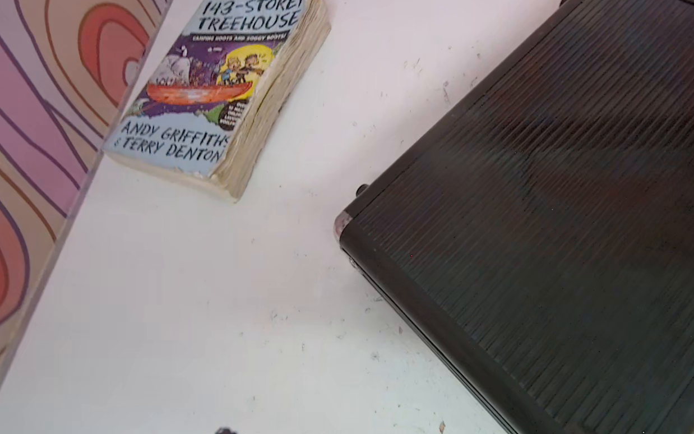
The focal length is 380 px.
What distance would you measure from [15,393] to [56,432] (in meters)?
0.049

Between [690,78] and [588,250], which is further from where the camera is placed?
[690,78]

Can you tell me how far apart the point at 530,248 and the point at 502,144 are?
0.071 metres

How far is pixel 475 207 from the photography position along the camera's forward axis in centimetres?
22.1

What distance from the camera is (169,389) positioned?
0.283 meters

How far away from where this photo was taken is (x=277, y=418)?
25.9cm

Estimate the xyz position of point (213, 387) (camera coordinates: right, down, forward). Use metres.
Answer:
(-0.093, 0.115, 0.277)

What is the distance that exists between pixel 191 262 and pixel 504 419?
25.6 centimetres

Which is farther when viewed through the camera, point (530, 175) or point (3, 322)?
point (3, 322)

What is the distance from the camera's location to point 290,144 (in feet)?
1.144

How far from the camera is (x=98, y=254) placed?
34.1 cm

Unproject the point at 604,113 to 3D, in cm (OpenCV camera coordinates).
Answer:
(17.0, -6.4, 23.2)

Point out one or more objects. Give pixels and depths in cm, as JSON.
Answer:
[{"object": "black case", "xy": [643, 201], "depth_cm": 19.7}]

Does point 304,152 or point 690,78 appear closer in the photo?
point 690,78

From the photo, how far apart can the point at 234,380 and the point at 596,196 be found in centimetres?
26.6

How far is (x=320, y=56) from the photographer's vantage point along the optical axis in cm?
38.4

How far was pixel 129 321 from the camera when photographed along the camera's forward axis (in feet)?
1.024

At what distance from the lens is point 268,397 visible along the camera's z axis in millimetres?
266
